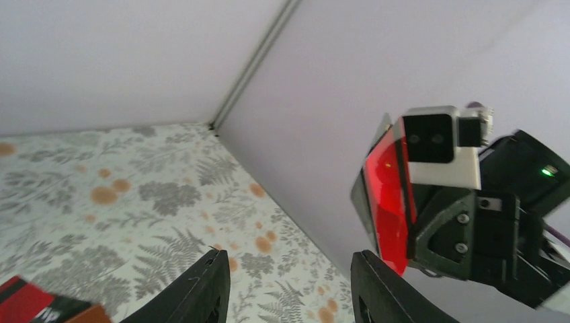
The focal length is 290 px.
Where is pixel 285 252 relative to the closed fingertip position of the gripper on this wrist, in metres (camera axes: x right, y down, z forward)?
(-0.004, 0.176, 0.570)

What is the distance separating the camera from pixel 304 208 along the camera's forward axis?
0.839 m

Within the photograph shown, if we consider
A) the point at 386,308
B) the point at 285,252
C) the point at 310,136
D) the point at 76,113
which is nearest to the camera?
the point at 386,308

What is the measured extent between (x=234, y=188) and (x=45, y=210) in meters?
0.377

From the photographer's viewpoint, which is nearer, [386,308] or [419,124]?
[386,308]

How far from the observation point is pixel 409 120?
0.761 ft

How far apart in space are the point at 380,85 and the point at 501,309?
1.922 ft

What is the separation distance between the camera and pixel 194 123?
83.4 cm

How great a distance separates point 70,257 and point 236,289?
0.861ft

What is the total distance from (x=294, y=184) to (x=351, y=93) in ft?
0.977

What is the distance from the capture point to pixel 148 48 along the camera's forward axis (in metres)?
0.547

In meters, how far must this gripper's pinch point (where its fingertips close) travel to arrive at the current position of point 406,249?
0.101

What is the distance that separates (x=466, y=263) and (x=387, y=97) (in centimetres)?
54.5

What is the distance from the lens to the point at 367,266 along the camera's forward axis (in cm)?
7.9

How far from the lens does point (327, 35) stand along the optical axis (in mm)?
725

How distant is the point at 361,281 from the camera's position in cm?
8.7

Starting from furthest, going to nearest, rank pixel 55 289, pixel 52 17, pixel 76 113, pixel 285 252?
pixel 285 252 > pixel 76 113 > pixel 52 17 > pixel 55 289

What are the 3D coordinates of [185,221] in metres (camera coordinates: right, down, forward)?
(-0.196, 0.117, 0.563)

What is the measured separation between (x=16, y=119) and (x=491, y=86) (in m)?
0.874

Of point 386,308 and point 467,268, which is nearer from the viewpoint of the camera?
point 386,308

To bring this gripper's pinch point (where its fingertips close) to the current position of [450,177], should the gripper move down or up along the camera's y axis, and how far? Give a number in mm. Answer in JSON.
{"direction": "up", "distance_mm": 21}

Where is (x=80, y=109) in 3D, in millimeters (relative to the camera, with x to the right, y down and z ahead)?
(-384, -96, 537)

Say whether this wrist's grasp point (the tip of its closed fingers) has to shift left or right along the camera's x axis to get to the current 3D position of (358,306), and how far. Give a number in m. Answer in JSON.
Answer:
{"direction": "right", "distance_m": 0.021}

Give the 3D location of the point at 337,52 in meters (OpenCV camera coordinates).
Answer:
(0.128, -0.267, 0.722)

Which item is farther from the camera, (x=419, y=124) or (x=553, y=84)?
(x=553, y=84)

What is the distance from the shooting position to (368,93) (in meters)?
0.707

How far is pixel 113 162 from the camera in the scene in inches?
22.12
